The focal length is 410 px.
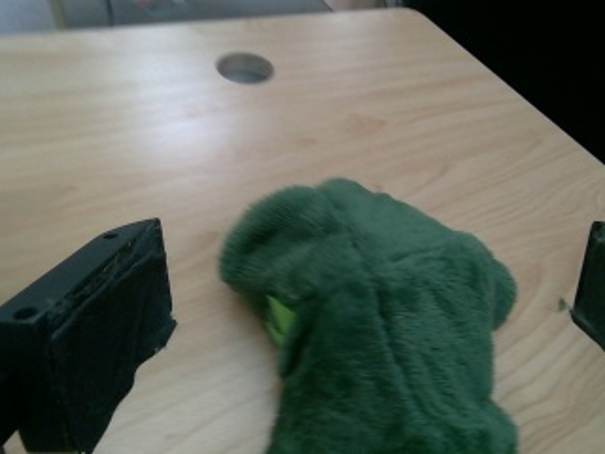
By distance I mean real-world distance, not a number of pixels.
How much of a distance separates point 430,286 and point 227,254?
0.314 feet

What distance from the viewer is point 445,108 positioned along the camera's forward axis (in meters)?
0.366

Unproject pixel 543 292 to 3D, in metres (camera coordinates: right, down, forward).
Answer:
(0.153, 0.041, 0.250)

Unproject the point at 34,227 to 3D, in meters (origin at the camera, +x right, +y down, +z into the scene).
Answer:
(-0.147, 0.001, 0.234)

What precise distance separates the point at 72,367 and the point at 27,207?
0.220m

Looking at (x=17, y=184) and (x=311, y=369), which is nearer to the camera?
(x=311, y=369)

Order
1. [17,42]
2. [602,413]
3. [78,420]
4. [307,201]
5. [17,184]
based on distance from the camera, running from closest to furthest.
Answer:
[78,420] < [307,201] < [602,413] < [17,184] < [17,42]

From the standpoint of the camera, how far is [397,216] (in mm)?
178

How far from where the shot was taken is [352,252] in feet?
0.523

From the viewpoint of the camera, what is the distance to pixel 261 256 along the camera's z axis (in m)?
0.187

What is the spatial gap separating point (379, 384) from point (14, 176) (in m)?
0.245

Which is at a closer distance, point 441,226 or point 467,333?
point 467,333

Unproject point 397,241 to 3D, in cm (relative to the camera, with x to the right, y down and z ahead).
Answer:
(3.9, 0.6, 16.5)

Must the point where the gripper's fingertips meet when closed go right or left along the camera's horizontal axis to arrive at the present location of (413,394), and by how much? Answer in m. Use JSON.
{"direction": "right", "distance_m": 0.020}

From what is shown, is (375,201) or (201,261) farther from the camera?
(201,261)

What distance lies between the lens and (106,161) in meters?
0.272

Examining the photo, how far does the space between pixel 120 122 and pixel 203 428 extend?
21.7 cm

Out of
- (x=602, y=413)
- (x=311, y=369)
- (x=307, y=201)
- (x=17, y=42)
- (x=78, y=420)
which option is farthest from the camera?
(x=17, y=42)

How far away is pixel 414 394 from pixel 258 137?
0.222 meters

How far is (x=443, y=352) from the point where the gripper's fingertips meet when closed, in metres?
0.060

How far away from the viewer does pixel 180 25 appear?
1.284 ft

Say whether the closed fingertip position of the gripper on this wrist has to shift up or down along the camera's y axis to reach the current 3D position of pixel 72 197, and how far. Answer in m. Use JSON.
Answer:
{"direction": "up", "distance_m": 0.025}

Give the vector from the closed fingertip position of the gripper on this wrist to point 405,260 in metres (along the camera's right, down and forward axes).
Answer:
(0.024, 0.005, 0.047)

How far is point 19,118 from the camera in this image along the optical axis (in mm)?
287

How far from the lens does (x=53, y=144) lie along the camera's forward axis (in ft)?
0.903

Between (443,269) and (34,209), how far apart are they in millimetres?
225

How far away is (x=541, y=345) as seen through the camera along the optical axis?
22.6 centimetres
